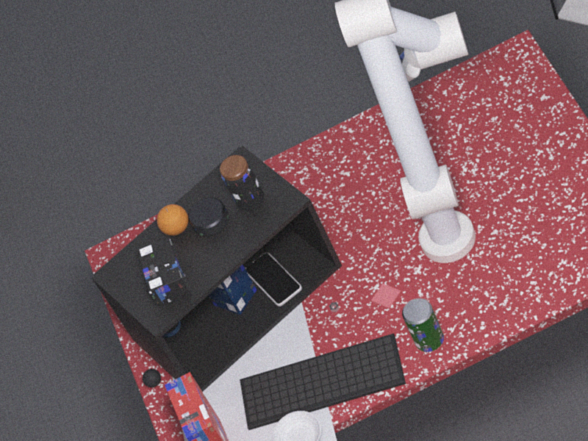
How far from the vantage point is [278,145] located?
5.774 meters

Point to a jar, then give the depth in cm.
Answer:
[242, 183], 415.2 cm

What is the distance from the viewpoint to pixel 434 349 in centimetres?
419.3

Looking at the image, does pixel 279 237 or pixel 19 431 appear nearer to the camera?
pixel 279 237

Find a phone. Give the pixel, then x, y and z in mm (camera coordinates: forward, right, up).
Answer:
[273, 279], at (4412, -48, -134)

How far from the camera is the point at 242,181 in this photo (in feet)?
13.610

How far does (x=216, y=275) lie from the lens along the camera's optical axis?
4.157 meters

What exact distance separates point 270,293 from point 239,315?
0.087 meters

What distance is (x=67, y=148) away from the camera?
6.017 m

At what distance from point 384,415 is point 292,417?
3.185 feet

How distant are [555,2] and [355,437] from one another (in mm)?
1526

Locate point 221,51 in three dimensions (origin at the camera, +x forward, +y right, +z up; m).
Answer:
(6.066, -0.226, 0.527)

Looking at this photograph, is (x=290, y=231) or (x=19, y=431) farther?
(x=19, y=431)

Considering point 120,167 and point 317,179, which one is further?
point 120,167

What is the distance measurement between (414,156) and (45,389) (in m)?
1.801

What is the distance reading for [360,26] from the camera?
152.55 inches

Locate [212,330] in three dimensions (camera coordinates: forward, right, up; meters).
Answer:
(4.389, -0.185, -0.248)

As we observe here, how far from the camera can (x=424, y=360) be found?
419.5 cm

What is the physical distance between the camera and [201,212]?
422.5 centimetres
